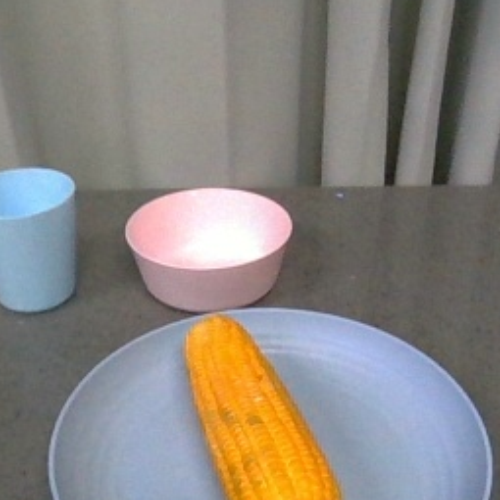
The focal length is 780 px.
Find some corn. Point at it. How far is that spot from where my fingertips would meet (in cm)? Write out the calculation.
Where the fingertips would meet: pixel (297, 490), depth ~ 10.0 cm
Corn: pixel (257, 436), depth ~ 37.4 cm
Ahead = object depth - fingertip depth = 37.4 - 10.0 = 27.4 cm
Right of the fingertips ~ 0.3 cm
Down from the fingertips ~ 3.5 cm
Distance = sqrt(ahead**2 + right**2 + down**2) = sqrt(27.4**2 + 0.3**2 + 3.5**2) = 27.6 cm
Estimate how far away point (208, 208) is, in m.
0.615
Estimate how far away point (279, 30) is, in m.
0.657
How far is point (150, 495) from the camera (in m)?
0.399
